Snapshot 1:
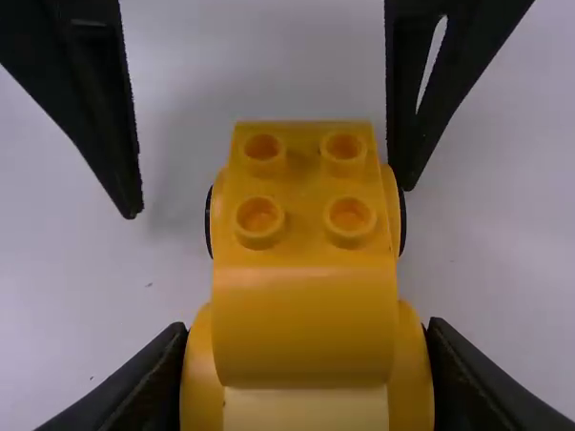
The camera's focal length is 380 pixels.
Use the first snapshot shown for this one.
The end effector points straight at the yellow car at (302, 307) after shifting 0cm left and 3cm up.
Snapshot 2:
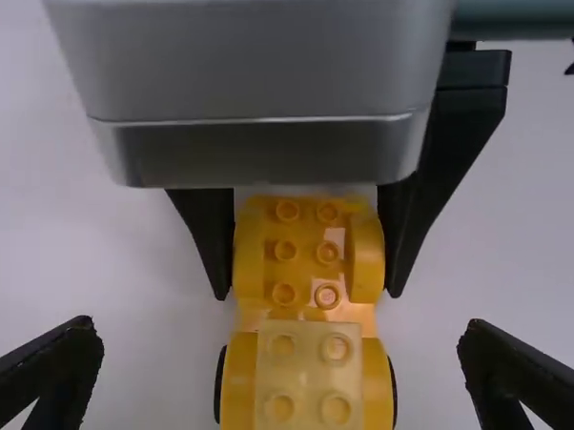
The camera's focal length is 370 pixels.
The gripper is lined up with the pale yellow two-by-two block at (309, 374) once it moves 1cm right and 2cm down.
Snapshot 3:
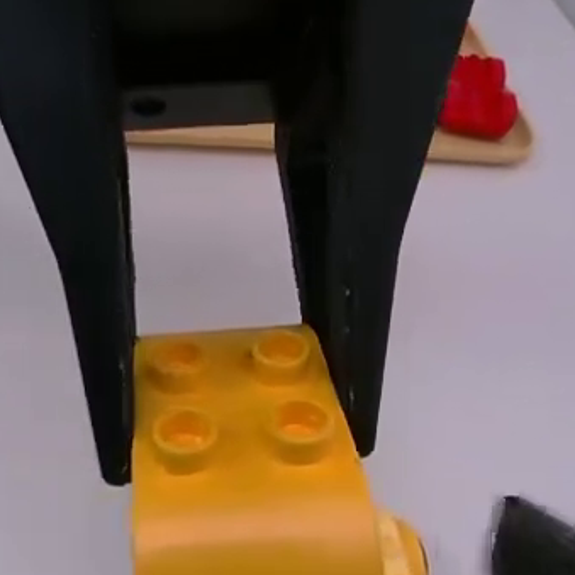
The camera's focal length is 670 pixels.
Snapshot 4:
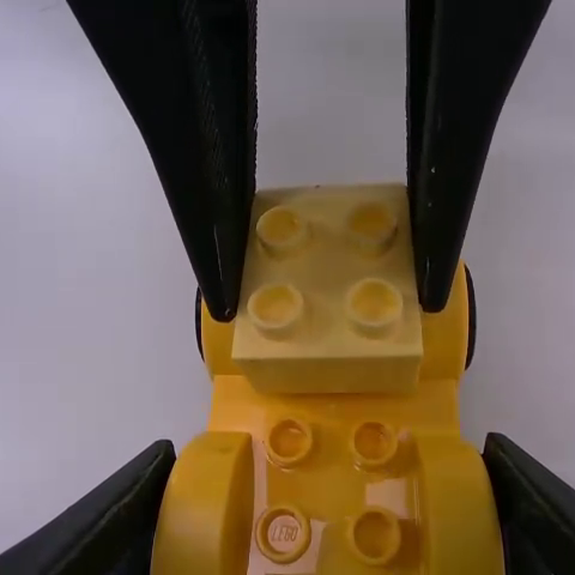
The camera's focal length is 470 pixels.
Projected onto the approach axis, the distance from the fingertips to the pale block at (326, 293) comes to 1cm.
